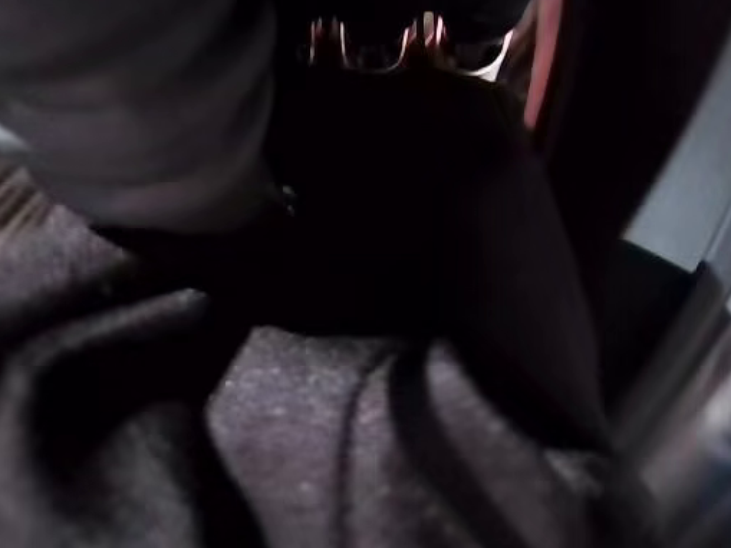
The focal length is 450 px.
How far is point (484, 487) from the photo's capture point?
0.213 ft

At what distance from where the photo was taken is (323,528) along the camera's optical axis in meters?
0.06

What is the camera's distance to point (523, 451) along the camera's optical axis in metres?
0.07

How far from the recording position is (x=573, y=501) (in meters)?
0.07

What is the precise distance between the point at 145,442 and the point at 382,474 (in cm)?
3.4

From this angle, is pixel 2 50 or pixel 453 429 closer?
pixel 2 50

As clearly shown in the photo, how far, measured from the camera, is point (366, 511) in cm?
6.1

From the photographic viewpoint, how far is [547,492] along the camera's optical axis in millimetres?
64

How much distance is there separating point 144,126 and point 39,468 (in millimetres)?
51

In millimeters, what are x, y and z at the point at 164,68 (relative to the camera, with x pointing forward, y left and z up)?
(57, 27, 27)

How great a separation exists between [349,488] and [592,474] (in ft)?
0.11

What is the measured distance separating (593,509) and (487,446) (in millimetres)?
15

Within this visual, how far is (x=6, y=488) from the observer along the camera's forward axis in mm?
57

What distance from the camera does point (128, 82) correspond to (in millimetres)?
56

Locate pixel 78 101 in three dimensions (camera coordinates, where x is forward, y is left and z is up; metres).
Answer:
(0.056, 0.038, 0.023)

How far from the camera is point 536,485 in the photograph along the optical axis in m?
0.07

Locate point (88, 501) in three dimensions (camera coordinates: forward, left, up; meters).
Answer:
(0.058, 0.038, -0.031)

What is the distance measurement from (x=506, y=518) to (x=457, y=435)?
0.038 feet
